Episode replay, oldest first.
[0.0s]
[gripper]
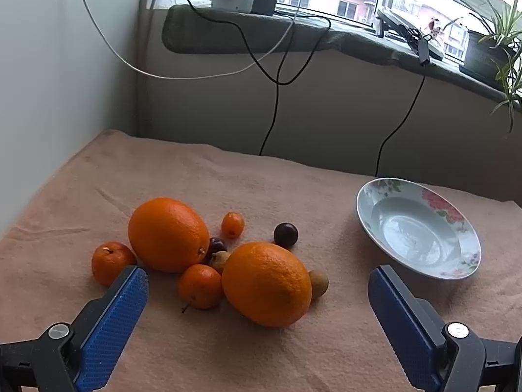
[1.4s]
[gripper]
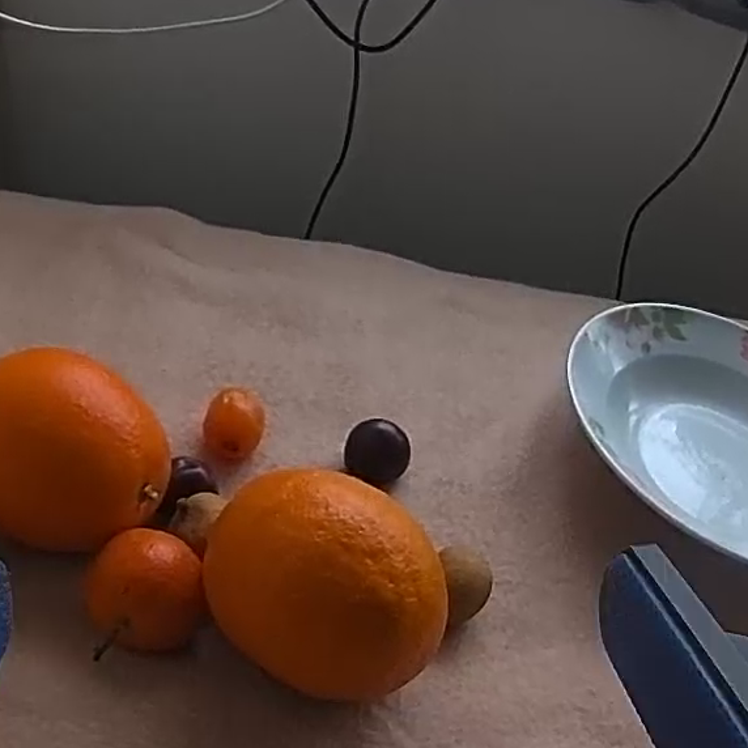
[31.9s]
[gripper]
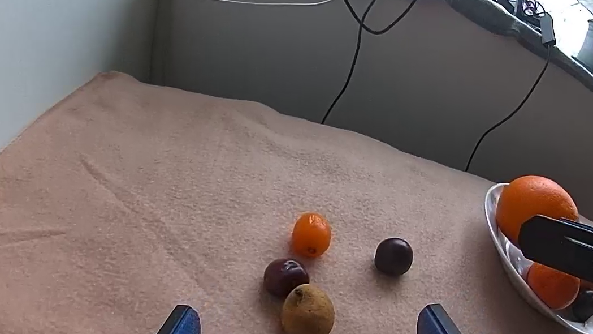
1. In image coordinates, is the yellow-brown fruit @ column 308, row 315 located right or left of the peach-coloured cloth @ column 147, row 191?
right
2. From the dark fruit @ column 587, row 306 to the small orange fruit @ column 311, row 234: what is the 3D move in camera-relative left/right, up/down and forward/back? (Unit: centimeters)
left: 22.6; up: 6.3; back: 0.5
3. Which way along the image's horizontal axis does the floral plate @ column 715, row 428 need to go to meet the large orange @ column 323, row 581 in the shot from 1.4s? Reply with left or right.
left
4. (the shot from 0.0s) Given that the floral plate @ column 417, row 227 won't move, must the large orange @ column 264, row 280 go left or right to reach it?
right
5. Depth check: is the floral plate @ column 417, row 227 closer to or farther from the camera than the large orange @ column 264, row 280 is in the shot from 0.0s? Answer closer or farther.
farther
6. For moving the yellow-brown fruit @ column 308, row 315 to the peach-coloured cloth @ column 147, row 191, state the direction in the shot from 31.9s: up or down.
up
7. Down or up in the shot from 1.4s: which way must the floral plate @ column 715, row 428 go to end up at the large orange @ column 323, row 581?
down
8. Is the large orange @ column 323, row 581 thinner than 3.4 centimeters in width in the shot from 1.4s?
no
